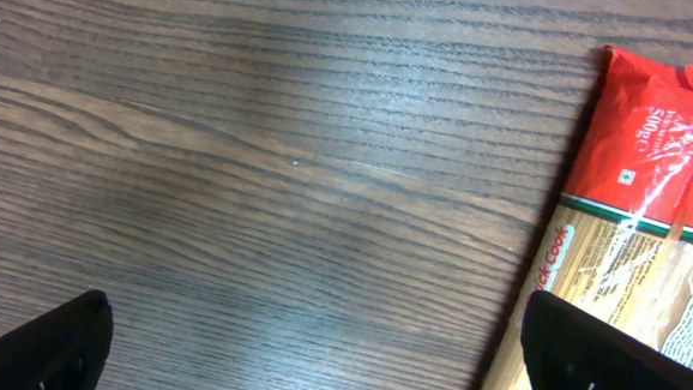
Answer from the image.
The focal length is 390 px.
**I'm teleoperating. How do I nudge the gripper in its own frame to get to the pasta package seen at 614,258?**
Right by 13.1 cm, down by 3.3 cm and forward by 6.2 cm

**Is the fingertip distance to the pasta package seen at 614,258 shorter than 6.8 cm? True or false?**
False

